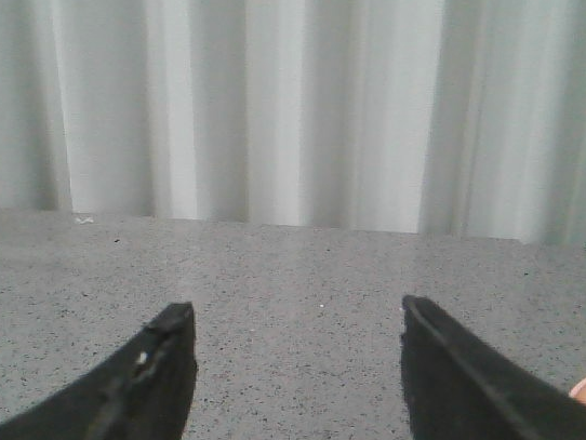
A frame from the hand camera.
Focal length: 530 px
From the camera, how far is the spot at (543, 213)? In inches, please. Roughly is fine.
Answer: 27 inches.
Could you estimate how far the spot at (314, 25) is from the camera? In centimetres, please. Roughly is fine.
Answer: 66 centimetres.
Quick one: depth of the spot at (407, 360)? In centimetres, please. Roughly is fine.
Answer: 11 centimetres.
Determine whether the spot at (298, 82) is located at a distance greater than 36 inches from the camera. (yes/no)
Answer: No.
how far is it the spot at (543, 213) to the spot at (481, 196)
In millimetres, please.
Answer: 77 millimetres.
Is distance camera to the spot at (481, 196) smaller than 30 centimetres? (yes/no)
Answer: No.
